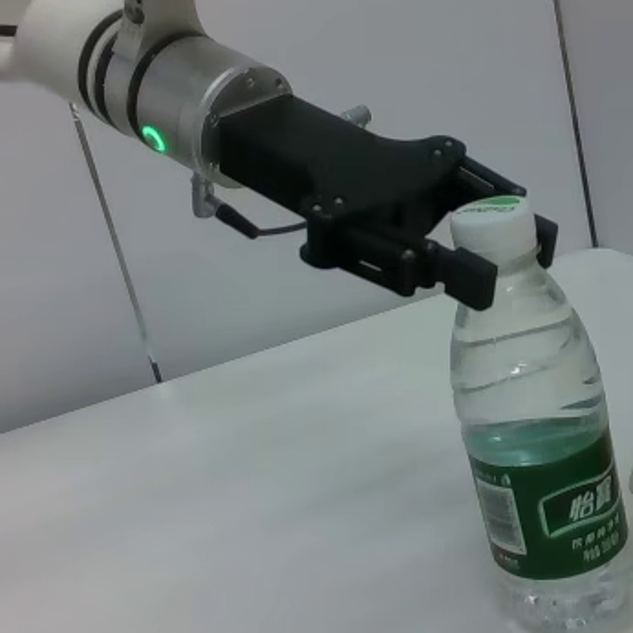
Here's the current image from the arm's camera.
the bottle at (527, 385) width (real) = 2.4 inches.
